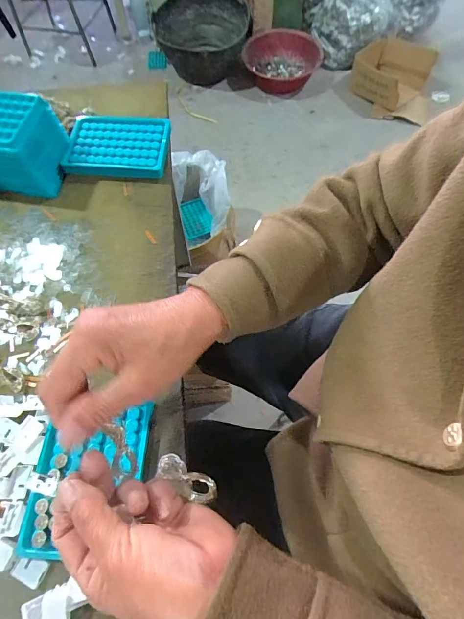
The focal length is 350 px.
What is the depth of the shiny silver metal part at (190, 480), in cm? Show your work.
Edges: (158, 461), (215, 499)
Actual size ≈ 5.1 cm
Size in the image = √((215 − 158)² + (499 − 461)²) = 69 px
Depth = focal length × actual size ÷ size in the image = 350 × 5.1 ÷ 69 = 25.9 cm
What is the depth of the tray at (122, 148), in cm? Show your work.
Edges: (68, 146), (169, 152)
Actual size ≈ 13.6 cm
Size in the image = √((169 − 68)² + (152 − 146)²) = 101 px
Depth = focal length × actual size ÷ size in the image = 350 × 13.6 ÷ 101 = 47.1 cm
